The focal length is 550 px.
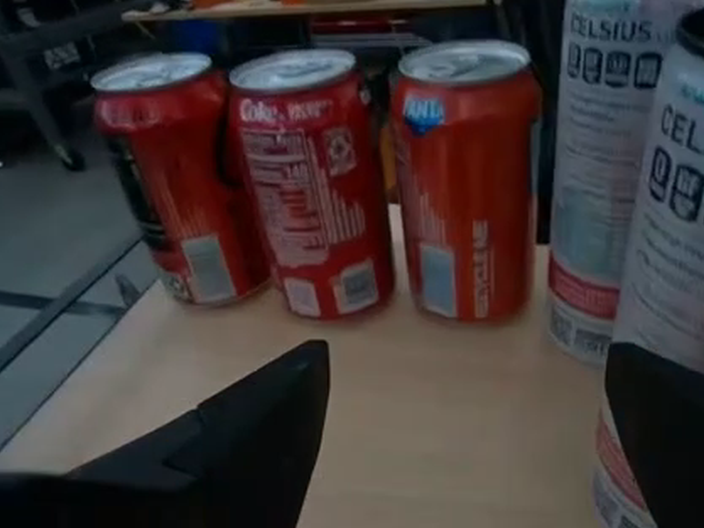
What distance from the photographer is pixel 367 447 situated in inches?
8.77

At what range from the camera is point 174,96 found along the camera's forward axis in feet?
0.834

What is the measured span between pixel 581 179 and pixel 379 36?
2996 mm

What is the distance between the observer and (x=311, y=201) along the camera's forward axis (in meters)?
0.241

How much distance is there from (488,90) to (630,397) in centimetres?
14.5

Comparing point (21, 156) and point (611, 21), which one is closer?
point (611, 21)

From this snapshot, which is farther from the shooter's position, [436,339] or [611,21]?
[436,339]

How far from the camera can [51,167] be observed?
10.957ft

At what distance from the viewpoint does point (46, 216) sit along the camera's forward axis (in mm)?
2800

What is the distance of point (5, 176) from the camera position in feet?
10.860

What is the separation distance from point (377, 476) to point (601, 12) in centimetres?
18.1

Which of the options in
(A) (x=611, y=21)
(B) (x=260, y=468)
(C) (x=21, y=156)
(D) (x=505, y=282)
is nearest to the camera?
(B) (x=260, y=468)

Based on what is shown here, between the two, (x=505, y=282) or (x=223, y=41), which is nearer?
(x=505, y=282)

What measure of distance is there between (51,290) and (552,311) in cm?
235.2

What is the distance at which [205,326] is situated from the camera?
30.5 cm

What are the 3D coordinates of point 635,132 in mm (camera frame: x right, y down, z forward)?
(96, -45, 175)

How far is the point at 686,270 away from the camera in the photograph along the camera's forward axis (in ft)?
0.365

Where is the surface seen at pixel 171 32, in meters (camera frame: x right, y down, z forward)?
(-0.955, -1.240, 3.090)

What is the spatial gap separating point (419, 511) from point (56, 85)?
3.705 meters

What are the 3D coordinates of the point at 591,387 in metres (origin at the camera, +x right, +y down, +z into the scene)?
(0.105, 0.054, 0.227)

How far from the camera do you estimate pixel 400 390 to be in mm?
245

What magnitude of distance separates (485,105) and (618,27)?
0.056 metres

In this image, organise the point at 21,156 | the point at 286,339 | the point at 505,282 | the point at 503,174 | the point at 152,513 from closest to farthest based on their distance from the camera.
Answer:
the point at 152,513
the point at 503,174
the point at 505,282
the point at 286,339
the point at 21,156
